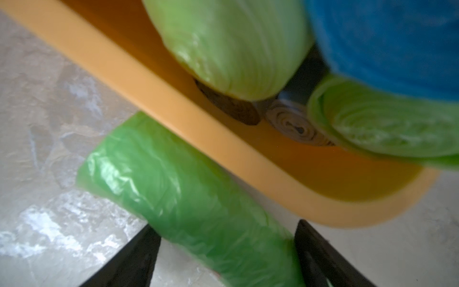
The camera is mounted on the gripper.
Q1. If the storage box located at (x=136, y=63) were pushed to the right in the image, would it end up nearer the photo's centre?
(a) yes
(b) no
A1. (a) yes

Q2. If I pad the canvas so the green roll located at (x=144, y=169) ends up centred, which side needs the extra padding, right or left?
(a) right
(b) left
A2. (b) left

